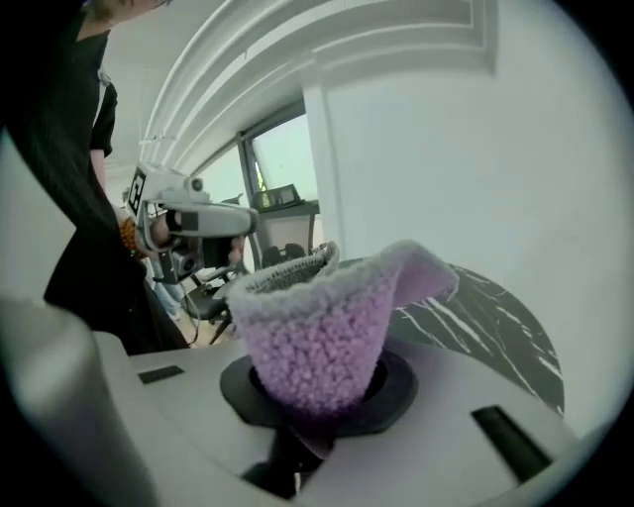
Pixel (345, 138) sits 645 mm from the camera.
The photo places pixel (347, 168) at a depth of 719 mm.
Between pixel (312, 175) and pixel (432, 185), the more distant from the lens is pixel (312, 175).
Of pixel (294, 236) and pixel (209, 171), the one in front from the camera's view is pixel (294, 236).
